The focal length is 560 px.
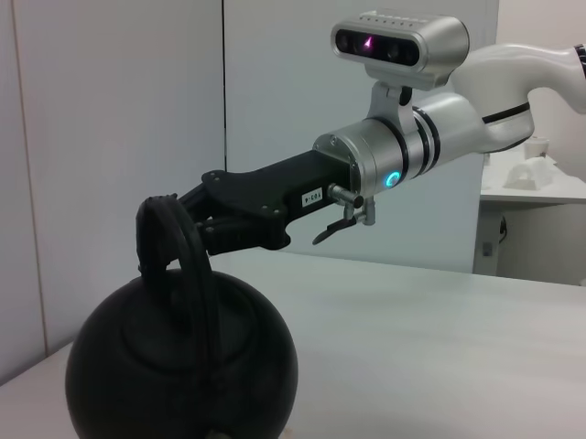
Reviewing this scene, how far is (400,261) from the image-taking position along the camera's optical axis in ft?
2.87

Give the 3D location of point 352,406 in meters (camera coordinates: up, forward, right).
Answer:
(-0.161, 0.487, 0.058)

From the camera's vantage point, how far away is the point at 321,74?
0.84 m

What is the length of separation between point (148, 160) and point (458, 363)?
0.44 metres

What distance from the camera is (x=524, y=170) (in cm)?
173.6

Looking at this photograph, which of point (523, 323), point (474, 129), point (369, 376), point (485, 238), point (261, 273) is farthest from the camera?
point (485, 238)

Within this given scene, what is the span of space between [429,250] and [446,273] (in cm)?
4.6

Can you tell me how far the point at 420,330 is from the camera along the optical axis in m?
0.64

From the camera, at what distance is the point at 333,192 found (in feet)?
1.23

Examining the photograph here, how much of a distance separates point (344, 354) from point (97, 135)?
1.174 ft

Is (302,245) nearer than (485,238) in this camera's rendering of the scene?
Yes

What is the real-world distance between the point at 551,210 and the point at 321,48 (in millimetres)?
1314

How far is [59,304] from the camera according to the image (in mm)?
590

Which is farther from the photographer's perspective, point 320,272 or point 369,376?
point 320,272

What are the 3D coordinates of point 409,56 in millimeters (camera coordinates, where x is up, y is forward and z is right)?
(101, 341, 75)

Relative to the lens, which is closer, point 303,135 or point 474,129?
point 474,129

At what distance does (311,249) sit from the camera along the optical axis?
91.8 cm

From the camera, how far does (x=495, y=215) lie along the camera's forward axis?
1780 millimetres

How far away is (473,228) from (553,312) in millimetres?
184

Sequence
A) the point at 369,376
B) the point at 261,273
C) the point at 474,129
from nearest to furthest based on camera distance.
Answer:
1. the point at 474,129
2. the point at 369,376
3. the point at 261,273

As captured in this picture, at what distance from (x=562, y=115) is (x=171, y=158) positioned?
1.83 meters

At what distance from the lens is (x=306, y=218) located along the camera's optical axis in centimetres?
90.7

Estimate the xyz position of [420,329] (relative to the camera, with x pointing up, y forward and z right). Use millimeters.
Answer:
(-123, 638, 153)
